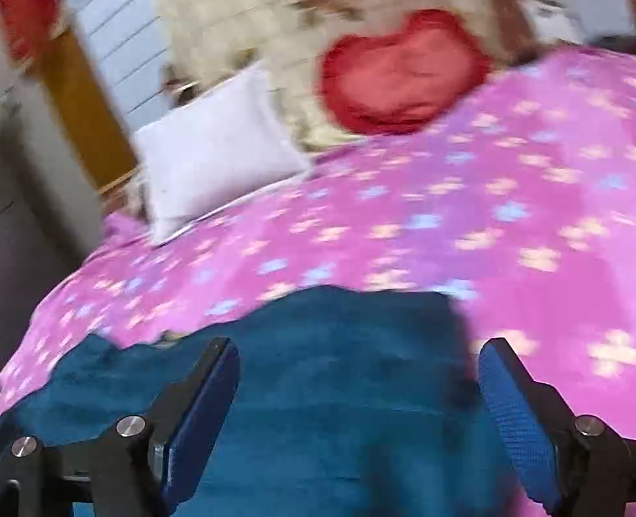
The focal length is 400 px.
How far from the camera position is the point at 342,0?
897 millimetres

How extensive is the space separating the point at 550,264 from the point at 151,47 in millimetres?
1352

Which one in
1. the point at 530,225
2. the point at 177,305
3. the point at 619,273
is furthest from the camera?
the point at 177,305

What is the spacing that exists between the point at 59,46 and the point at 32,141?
53.9 centimetres

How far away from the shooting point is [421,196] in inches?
21.30

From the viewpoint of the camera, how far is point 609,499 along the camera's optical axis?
0.047 meters

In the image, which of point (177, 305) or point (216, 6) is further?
point (216, 6)

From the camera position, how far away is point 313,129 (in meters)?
1.031

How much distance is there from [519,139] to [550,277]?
1.107 feet

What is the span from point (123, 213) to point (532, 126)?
1046 millimetres

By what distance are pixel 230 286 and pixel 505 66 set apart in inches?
31.61

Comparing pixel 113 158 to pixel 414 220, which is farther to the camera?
pixel 113 158

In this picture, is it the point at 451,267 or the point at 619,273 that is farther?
the point at 451,267

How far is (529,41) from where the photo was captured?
2.528ft

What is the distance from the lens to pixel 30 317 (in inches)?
50.92

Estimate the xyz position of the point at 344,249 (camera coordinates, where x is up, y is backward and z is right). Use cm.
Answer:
(1.1, -51.1, 3.3)

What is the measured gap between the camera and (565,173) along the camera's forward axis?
42.2 cm

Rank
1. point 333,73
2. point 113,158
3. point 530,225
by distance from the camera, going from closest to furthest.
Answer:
point 530,225 → point 333,73 → point 113,158

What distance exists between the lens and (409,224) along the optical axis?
492 mm

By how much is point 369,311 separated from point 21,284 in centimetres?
157.8

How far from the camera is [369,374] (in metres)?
0.248

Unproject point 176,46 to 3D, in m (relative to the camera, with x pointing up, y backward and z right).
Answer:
(0.583, -0.967, -0.408)

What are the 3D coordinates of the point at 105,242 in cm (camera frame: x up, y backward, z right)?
(4.0, -107.1, -62.8)
